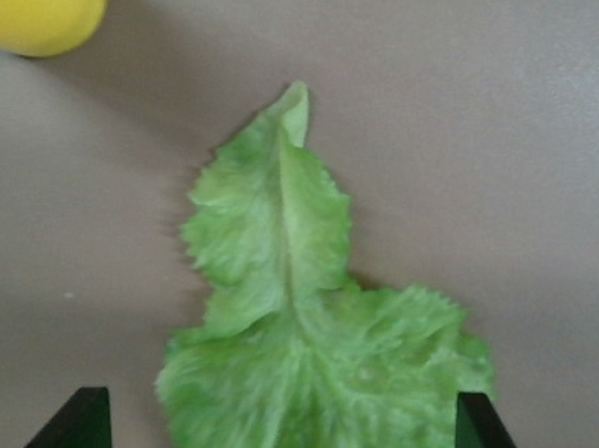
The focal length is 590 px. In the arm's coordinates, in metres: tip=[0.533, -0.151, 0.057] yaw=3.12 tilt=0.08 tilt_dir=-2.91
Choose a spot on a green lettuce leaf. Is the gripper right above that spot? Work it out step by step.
Green lettuce leaf: at (308, 400)
Where the gripper would land: (286, 346)
Error right in the image ≈ 0.007 m
Error up in the image ≈ -0.021 m
Image right, in the arm's axes = (cos(yaw), sin(yaw)) = (cos(3.12), sin(3.12)) = (-1.000, 0.022)
Image up, in the arm's axes = (-sin(yaw), cos(yaw)) = (-0.022, -1.000)
Move = error right × image right + error up × image up = 0.007 × (-1.000, 0.022) + (-0.021) × (-0.022, -1.000) = (-0.007, 0.021) m
Goal = tip + move = (0.533, -0.151) + (-0.007, 0.021) = (0.526, -0.130) m
Distance to move = √((-0.007)² + 0.021²) = 0.022 m
Lined up (within 0.02 m)? 0.022 ≥ 0.02, so no
